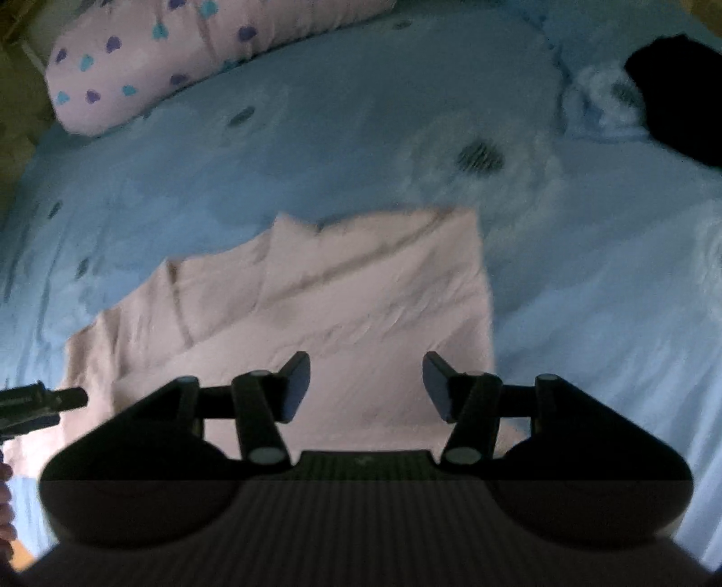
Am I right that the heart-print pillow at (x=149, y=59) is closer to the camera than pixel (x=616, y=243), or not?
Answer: No.
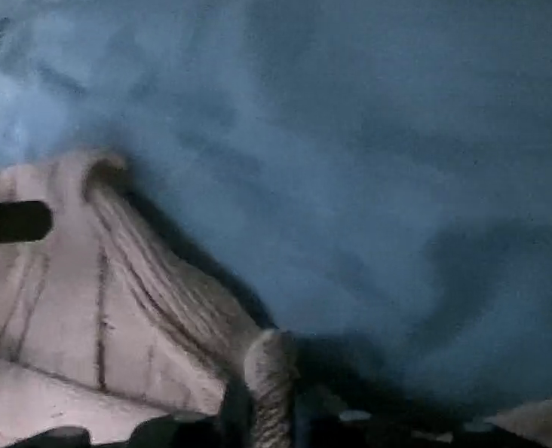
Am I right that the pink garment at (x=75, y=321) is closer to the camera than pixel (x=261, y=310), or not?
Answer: No.
